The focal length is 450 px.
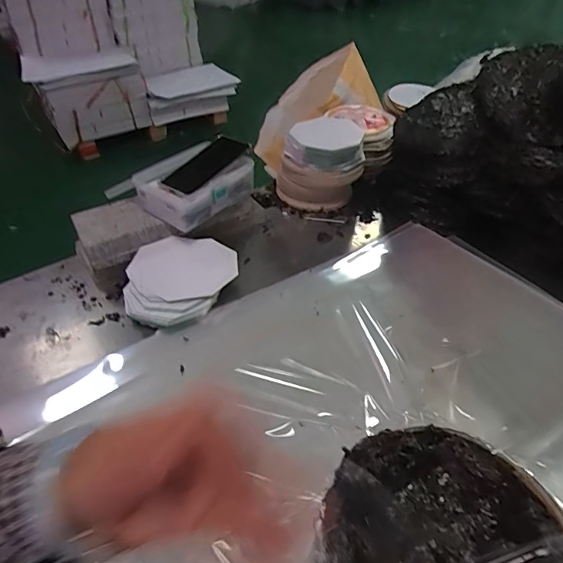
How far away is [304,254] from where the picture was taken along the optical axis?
30.53 inches

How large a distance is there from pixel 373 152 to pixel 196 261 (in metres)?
0.472

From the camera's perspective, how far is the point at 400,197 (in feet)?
2.843

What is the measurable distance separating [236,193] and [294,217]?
5.91 inches

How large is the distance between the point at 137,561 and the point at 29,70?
7.667 ft

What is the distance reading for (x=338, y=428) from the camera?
435mm

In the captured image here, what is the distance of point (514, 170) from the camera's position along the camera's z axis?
0.650 meters

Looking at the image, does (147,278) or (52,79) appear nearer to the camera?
(147,278)

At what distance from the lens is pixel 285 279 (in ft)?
2.408

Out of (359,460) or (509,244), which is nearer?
(359,460)

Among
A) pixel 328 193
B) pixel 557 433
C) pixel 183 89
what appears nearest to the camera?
pixel 557 433

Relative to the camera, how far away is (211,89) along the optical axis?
2348mm

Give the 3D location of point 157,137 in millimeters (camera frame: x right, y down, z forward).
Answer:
(-687, -798, 2471)

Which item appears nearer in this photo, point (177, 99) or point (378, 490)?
point (378, 490)

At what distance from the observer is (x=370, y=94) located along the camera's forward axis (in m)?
1.283

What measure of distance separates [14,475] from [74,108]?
228.7 centimetres

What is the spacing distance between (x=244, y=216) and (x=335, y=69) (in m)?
0.783

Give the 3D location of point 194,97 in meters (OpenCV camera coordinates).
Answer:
(-0.459, -0.973, 2.355)

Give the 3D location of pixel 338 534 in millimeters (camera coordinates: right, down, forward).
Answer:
(45, 199, 350)

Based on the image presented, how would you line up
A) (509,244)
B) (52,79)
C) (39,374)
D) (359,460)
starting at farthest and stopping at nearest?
(52,79)
(509,244)
(39,374)
(359,460)

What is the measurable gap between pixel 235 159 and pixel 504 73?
0.419 metres

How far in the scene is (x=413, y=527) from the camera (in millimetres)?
394

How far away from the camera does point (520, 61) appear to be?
64.8 cm
